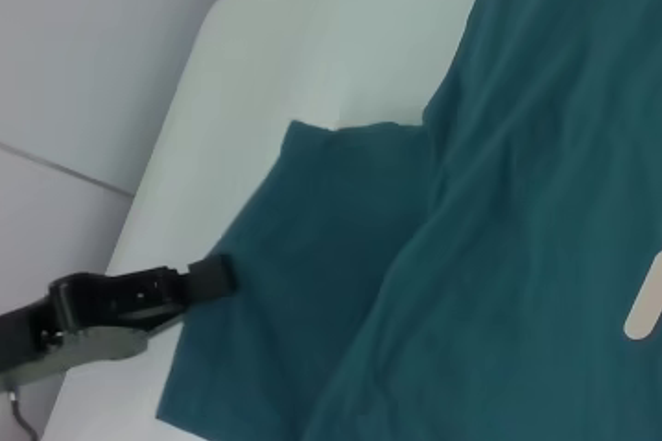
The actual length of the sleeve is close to 18 centimeters.
